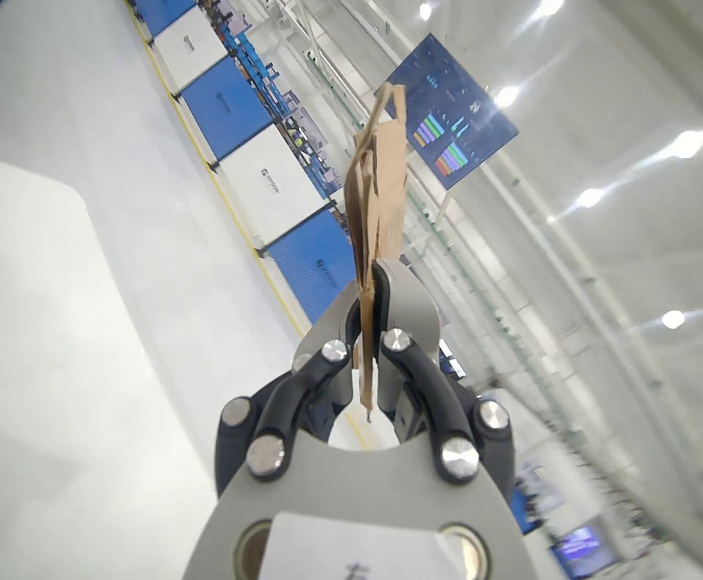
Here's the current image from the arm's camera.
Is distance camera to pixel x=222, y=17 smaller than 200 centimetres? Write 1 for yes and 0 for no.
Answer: 0
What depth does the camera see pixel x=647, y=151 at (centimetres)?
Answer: 253.8 centimetres
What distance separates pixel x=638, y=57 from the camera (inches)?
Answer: 85.5 inches
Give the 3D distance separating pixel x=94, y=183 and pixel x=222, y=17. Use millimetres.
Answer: 4357 millimetres
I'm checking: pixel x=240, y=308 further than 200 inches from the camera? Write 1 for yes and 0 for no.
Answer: 0
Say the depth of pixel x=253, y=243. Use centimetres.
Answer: 360.2 centimetres
